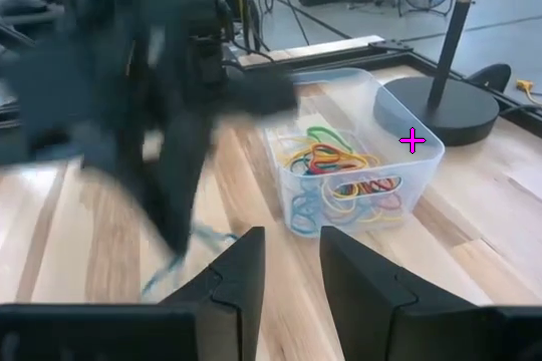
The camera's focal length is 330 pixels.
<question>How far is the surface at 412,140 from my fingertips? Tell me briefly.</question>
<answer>My estimate: 294 mm.</answer>
